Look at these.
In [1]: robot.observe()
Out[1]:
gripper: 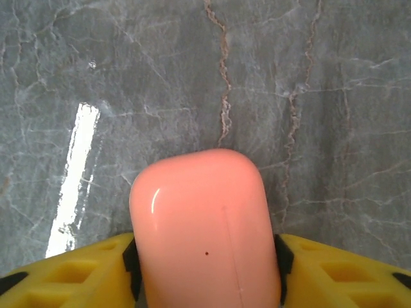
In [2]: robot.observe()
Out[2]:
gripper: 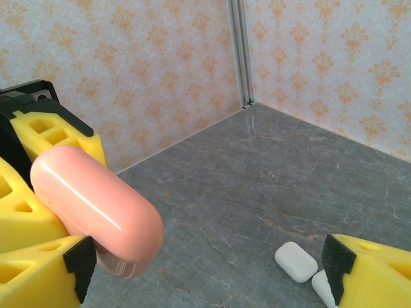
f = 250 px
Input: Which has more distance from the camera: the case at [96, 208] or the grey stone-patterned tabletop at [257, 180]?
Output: grey stone-patterned tabletop
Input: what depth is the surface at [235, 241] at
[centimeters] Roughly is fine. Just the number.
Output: 44
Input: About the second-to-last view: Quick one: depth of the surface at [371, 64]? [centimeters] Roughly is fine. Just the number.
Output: 10
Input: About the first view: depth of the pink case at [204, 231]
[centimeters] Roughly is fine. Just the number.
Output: 7
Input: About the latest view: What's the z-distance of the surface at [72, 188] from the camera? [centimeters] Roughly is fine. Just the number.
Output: 9
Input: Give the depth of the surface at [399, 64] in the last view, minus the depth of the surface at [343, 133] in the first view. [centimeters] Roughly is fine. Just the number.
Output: 37
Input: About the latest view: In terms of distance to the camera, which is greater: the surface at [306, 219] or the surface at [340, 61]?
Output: surface at [340, 61]
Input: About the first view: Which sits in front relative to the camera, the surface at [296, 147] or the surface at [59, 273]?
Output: surface at [59, 273]
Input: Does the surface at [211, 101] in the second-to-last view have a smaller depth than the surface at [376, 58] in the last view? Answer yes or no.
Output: Yes
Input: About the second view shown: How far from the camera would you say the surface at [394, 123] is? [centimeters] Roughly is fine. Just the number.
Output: 52
